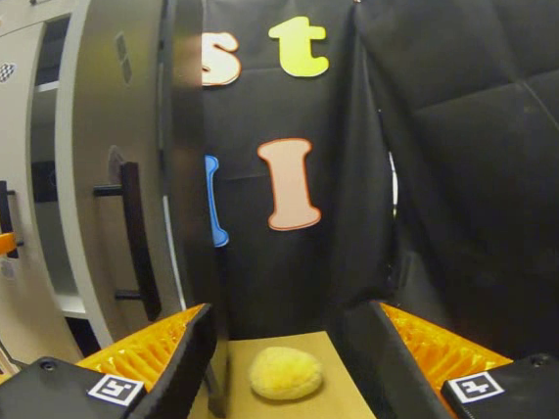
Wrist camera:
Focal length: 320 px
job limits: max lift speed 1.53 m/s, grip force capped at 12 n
Can you tell me which is farther away, the spot at pixel (253,170) or the spot at pixel (523,55)?

the spot at pixel (253,170)

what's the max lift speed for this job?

1.53 m/s

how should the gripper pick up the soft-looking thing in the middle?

gently, with a light squeeze around its sides

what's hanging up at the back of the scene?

there's a black sheet with colourful letter shapes on it.

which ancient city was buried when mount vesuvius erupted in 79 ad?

pompeii was buried by that eruption, along with nearby herculaneum.

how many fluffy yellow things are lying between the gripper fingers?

there's just one.

Guess how far the yellow ball seen at (285,373) is from the lens.

approx. 54.0 cm

